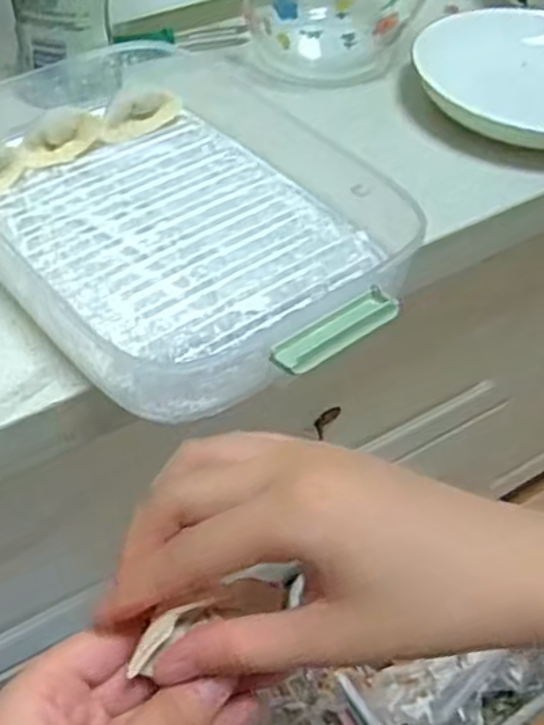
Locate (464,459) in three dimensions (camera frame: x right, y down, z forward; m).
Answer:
(0.279, 0.145, 1.164)

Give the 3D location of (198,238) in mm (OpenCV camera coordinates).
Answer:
(-46, -75, 460)

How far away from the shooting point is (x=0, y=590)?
543 millimetres

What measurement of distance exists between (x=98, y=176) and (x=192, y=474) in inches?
11.88

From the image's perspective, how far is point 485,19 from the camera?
627 mm

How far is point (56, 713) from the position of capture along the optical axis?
0.227 m

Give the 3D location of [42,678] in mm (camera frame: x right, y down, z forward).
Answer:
(-73, 100, 231)

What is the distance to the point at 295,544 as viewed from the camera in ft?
0.717

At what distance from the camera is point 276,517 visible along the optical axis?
221 millimetres

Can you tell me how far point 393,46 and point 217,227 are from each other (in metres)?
0.275

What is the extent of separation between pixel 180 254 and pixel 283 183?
0.316 ft

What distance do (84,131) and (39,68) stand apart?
0.063 metres

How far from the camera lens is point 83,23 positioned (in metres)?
0.506

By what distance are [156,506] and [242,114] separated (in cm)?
37.7

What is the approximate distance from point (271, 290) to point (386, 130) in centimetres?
19.3

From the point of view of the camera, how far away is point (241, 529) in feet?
0.731

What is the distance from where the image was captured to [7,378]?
37.9 cm

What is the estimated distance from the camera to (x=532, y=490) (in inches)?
52.56
